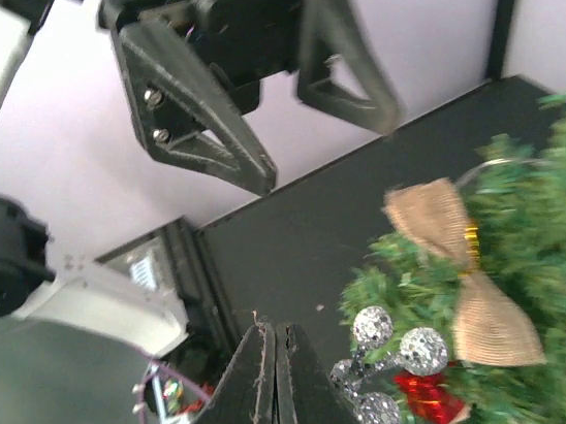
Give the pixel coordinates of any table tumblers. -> not in this picture
Range to point (471, 294)? No need to be exact. -> 22 centimetres
Estimate the camera's range to the bow @ (459, 264). No need to be exact. -> 22 centimetres
